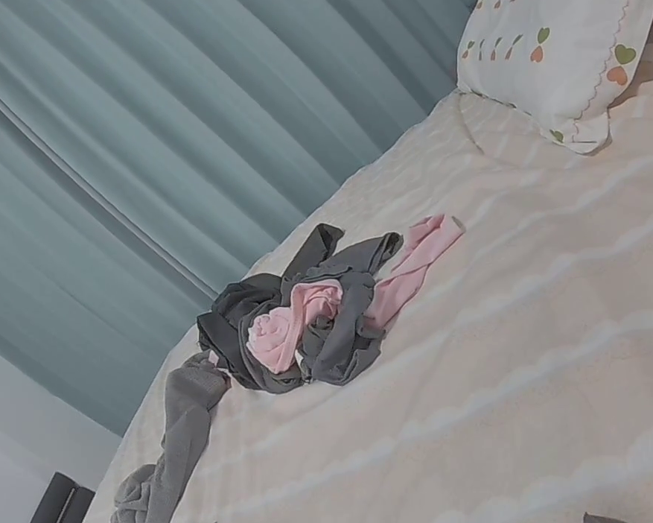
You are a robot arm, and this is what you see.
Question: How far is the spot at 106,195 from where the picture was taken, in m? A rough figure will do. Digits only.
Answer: 1.61

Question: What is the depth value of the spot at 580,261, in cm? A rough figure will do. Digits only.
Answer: 24

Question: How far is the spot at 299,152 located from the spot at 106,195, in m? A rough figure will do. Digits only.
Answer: 0.87

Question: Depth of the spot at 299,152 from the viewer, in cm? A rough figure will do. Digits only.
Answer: 145

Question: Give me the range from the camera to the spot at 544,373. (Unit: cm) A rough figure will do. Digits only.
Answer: 20

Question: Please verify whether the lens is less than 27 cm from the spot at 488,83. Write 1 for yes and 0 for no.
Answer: 0

